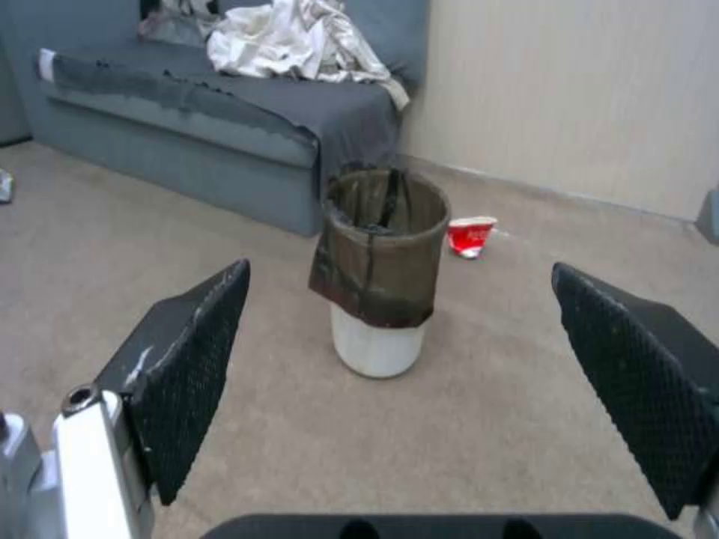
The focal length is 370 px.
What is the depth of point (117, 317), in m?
0.784
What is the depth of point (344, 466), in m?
0.573
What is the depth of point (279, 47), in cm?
122.8
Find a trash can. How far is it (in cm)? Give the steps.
Pixel: (375, 266)
Endpoints: (314, 261), (435, 282)
Apparent span = sqrt((435 - 314)^2 + (282 - 261)^2) = 123 px
Actual span: about 21.8 cm
Distance from the camera = focal length * actual span / apparent span = 370 * 21.8 / 123 = 65.6 cm
